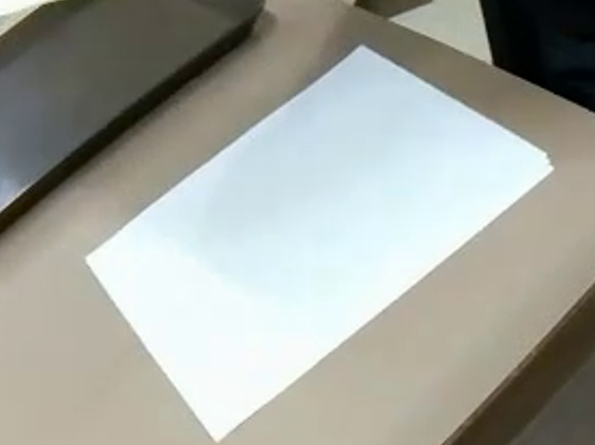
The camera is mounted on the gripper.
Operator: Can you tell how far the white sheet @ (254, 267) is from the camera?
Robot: 0.545 m
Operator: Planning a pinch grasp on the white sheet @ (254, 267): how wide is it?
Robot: 0.300 m
